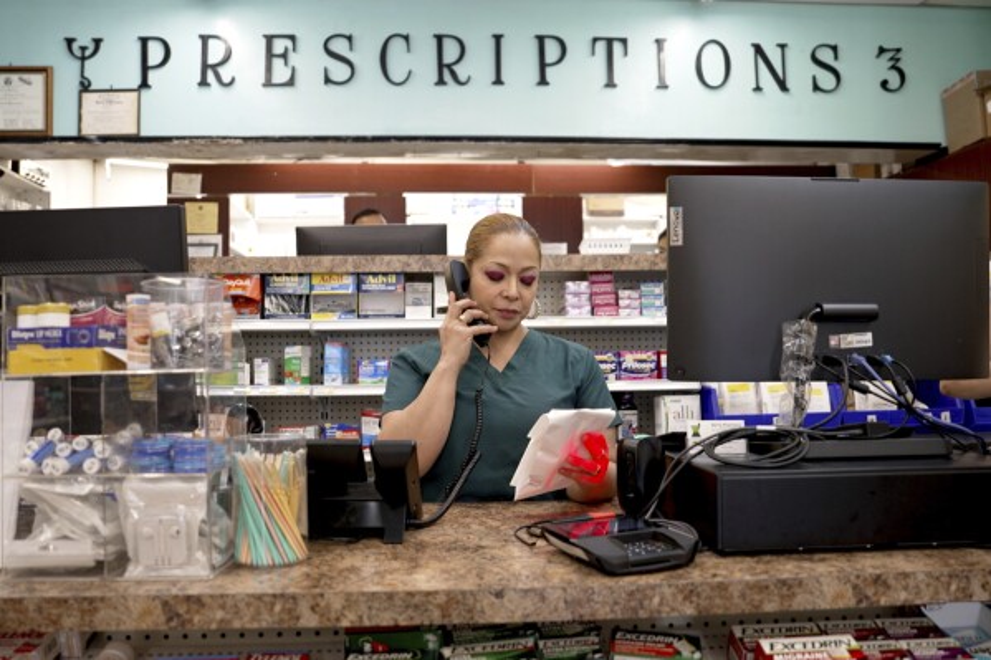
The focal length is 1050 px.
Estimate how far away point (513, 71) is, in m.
4.32
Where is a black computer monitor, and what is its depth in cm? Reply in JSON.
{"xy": [371, 240], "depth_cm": 373.6}
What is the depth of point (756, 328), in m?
1.82
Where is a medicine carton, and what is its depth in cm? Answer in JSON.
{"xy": [68, 336], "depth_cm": 167.1}
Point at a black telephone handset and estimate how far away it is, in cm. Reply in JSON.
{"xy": [462, 291], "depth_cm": 227.4}
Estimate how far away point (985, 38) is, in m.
4.50
